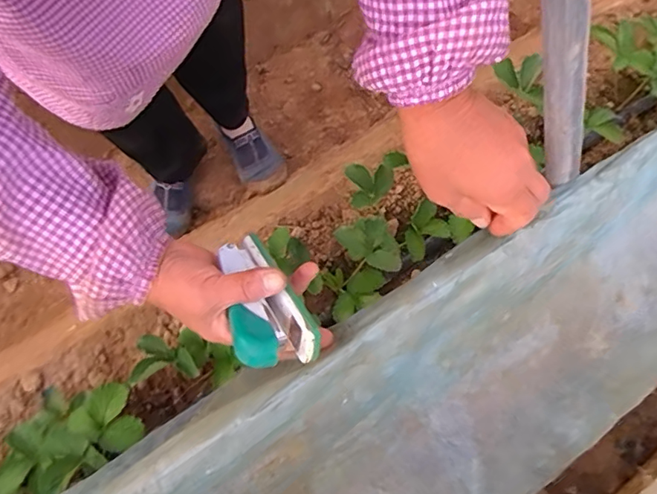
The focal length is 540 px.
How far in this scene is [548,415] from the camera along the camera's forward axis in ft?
1.84

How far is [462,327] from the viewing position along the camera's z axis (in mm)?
498

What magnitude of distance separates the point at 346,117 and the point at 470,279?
0.77 m

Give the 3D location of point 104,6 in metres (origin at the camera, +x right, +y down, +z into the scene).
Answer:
(-0.240, -0.257, 0.574)

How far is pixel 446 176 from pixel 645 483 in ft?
1.78

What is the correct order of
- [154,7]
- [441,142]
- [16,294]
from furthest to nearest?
1. [16,294]
2. [154,7]
3. [441,142]

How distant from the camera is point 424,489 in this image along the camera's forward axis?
1.914 ft

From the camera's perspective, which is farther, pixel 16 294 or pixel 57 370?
pixel 16 294

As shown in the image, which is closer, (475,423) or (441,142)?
(441,142)

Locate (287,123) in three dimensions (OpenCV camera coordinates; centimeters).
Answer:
(-8.5, -26.0, 113.1)

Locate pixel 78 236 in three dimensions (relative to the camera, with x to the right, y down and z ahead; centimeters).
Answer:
(-17.7, -0.7, 37.9)

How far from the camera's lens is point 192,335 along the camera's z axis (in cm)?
74.1

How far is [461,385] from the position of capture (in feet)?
1.91

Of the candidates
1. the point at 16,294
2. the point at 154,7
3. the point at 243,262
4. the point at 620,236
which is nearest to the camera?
the point at 243,262

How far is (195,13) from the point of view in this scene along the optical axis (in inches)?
25.71

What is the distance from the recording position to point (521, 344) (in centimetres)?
57.6

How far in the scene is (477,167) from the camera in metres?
0.35

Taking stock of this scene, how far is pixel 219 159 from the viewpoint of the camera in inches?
43.44

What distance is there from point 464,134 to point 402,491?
1.353 ft

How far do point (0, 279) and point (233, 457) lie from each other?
879mm

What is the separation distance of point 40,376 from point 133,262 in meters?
0.47

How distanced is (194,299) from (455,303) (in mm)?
204

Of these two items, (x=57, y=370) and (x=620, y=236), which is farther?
(x=57, y=370)
